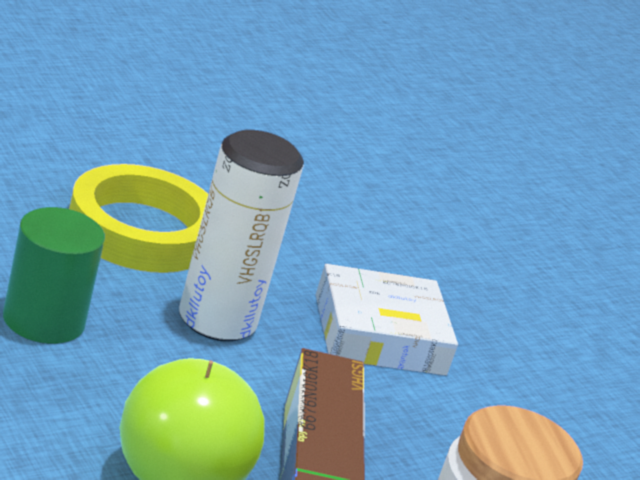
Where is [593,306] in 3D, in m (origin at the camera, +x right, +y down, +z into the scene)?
(0.207, 0.050, 1.234)

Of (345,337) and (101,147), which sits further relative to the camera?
(101,147)

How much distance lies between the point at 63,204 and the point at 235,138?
19.7 cm

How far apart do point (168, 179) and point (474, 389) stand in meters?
0.272

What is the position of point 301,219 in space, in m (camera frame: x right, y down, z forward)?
(-0.014, -0.015, 1.233)

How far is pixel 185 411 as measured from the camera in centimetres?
88.0

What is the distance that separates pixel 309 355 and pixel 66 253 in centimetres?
16.0

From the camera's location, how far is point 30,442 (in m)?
0.930

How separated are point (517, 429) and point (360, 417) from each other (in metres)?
0.146

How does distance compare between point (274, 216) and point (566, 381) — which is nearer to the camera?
point (274, 216)

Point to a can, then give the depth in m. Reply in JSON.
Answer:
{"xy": [240, 234], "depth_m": 1.021}

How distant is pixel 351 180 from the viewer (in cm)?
130.9

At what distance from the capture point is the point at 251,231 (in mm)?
1020

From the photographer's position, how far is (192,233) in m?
1.127

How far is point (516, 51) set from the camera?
164.1 centimetres

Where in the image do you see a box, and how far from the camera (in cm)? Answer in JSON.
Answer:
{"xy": [385, 319], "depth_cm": 108.9}

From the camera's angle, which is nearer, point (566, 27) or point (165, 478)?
point (165, 478)

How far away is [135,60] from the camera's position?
1395 millimetres

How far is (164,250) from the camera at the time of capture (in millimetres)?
1109
